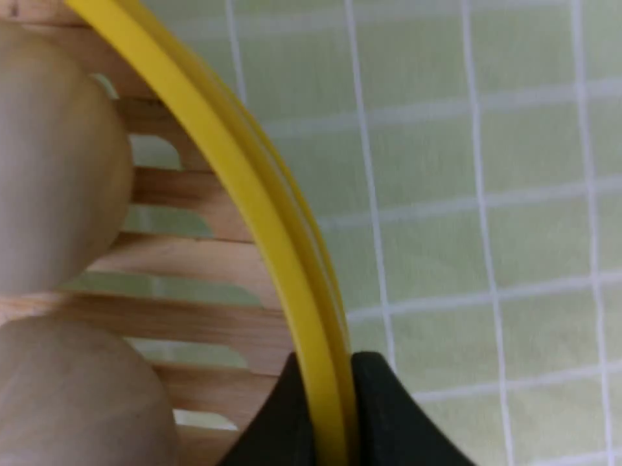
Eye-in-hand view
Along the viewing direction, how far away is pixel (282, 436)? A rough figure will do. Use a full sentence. The z-distance from the camera to pixel (282, 436) is 8 cm.
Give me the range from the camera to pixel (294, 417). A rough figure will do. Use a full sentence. From the viewpoint of this photo, pixel (294, 417) is 9 cm away.
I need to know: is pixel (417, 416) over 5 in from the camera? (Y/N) N.
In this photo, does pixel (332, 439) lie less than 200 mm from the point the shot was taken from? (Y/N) Y.
